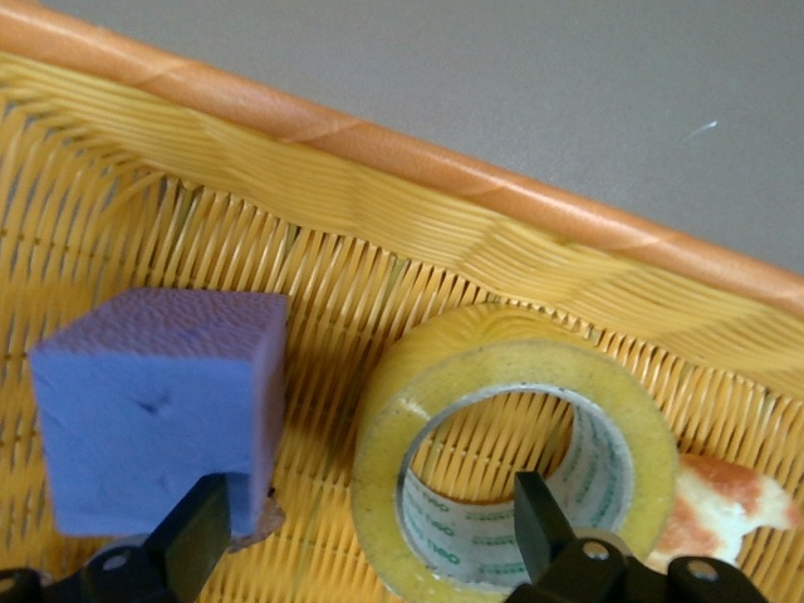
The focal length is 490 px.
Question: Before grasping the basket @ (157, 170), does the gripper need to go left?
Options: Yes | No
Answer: Yes

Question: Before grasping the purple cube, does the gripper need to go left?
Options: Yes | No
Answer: Yes

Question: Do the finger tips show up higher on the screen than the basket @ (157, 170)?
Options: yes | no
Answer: no

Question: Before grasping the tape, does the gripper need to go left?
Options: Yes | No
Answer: No

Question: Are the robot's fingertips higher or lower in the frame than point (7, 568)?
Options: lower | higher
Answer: higher

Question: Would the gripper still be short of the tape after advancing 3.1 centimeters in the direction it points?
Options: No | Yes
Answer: No

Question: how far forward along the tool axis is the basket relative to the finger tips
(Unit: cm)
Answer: 1.9 centimeters.

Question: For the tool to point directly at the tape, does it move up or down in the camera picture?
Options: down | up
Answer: down

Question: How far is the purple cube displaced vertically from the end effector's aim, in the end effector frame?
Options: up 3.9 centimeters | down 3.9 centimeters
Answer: up 3.9 centimeters

